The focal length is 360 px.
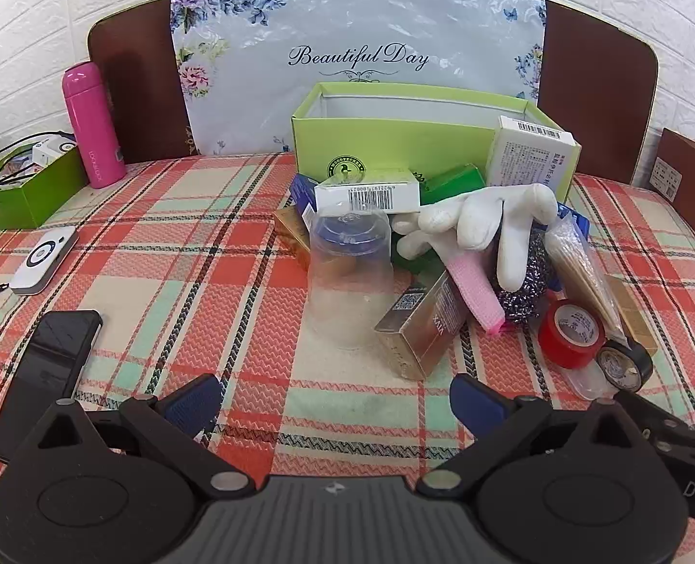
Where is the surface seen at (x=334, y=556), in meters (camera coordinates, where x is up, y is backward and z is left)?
(-0.040, -0.041, 0.002)

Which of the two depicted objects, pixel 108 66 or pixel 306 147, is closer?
pixel 306 147

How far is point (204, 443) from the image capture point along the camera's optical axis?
0.580 ft

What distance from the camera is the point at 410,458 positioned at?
0.568ft

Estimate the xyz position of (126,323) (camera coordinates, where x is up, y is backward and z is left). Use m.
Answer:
(-0.031, -0.241, 0.172)

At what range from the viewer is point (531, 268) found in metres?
0.213

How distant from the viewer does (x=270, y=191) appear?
37.3 cm

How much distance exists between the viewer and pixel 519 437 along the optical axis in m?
0.072

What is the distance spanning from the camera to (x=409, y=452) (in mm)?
176

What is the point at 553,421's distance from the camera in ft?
0.263

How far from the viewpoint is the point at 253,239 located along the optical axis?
0.314 m

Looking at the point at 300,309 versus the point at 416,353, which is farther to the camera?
the point at 300,309

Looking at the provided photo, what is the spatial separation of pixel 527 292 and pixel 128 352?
0.910 ft

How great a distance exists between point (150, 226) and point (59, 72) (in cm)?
41.5

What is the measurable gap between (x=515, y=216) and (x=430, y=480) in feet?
0.634

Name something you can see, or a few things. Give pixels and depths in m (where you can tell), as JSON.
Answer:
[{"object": "white carton", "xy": [531, 155], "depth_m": 0.249}, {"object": "lime box", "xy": [388, 131], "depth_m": 0.294}, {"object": "white gadget", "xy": [44, 259], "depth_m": 0.274}, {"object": "phone", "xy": [49, 373], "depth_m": 0.193}, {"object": "floral board", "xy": [359, 59], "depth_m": 0.383}, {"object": "smaller green box", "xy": [25, 194]}]

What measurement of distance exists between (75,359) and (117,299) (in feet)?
0.226

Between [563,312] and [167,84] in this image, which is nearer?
[563,312]
